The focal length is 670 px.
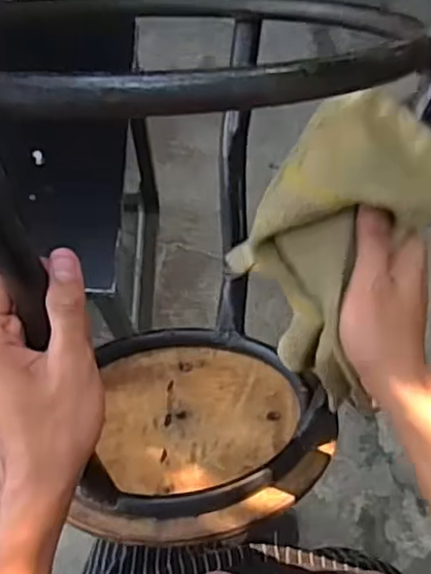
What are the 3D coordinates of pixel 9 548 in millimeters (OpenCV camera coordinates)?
(-104, 134, 343)

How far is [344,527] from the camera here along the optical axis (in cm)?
139.8

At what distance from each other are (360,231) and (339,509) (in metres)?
1.160

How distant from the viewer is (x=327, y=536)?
140.7 centimetres

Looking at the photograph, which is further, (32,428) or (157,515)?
(157,515)

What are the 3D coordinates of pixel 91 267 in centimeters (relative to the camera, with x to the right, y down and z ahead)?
(-16.7, -2.4, 93.4)

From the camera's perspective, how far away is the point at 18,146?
97.7 centimetres

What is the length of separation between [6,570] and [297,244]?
0.772 ft

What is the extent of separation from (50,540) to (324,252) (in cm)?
22.2

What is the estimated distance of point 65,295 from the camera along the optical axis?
348mm

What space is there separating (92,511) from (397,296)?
25.2 centimetres

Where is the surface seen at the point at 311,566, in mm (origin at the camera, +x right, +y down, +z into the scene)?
(83, 242, 557)

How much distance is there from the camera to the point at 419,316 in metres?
0.399

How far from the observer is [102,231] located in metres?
0.931

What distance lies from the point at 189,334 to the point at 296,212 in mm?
294

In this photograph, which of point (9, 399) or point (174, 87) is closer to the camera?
point (174, 87)

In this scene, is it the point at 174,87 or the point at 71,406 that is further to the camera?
the point at 71,406

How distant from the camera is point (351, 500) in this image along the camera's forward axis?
140.5cm

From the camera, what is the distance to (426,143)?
0.363 metres

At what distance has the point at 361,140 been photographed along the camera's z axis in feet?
1.183

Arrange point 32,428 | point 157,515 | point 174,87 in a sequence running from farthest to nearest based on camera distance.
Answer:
point 157,515, point 32,428, point 174,87

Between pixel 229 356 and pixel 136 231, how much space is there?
0.895 meters

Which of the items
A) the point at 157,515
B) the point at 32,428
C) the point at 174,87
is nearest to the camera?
the point at 174,87
